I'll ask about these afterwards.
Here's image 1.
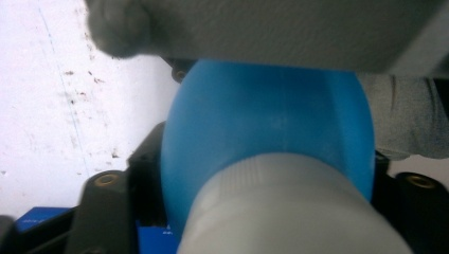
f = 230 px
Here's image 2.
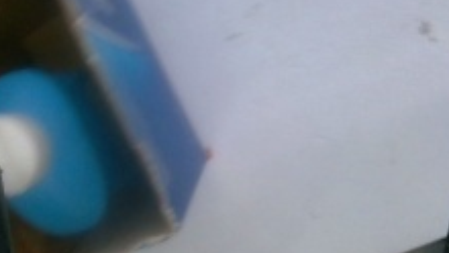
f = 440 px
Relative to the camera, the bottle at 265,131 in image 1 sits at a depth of 75 millimetres.
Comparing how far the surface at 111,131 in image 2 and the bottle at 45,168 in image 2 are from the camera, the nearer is the bottle at 45,168 in image 2.
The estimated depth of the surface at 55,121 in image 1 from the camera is 265 millimetres.
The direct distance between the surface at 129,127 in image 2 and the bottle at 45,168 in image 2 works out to 41 millimetres.
